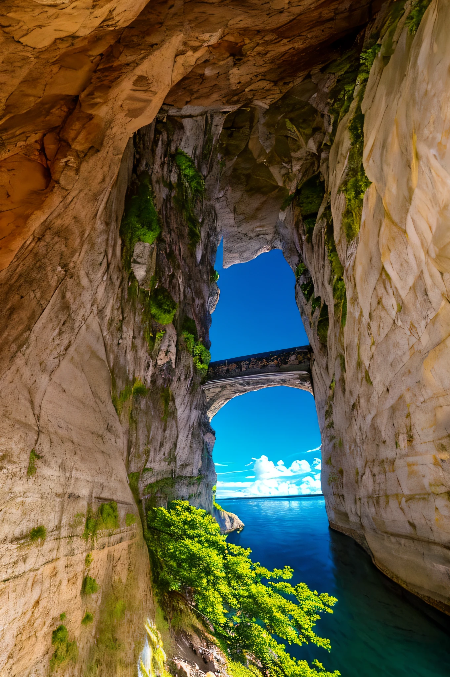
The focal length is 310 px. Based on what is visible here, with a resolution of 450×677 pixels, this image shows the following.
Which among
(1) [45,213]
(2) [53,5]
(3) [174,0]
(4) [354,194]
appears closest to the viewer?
(2) [53,5]

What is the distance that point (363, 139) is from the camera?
805cm

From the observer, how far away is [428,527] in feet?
21.3

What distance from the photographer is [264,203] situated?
1970 cm

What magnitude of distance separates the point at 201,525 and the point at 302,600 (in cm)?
251

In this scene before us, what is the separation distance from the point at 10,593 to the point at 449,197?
7.84m

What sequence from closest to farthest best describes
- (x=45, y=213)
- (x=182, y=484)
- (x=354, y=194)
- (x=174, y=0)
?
(x=45, y=213), (x=174, y=0), (x=354, y=194), (x=182, y=484)

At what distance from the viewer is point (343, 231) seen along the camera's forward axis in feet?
31.0

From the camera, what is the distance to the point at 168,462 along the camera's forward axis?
32.9 ft

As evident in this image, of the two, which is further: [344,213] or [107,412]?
[344,213]

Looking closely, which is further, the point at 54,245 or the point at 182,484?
the point at 182,484

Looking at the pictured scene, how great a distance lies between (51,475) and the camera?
173 inches

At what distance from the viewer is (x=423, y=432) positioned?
6504 millimetres

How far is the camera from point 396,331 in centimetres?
712

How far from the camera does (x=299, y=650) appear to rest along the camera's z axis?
7000 mm

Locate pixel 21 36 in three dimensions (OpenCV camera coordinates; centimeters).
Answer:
(-234, -348, 352)

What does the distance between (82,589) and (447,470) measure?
653cm

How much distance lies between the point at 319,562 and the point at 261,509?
2484 centimetres

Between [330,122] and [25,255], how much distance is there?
1130 centimetres

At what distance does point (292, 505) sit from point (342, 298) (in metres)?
35.6

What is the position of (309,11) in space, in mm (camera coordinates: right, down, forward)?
(2241, -8687, 8094)

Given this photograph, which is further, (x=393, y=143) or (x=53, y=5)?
(x=393, y=143)

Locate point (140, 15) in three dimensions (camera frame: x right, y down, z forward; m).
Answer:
(-1.58, -6.03, 5.69)
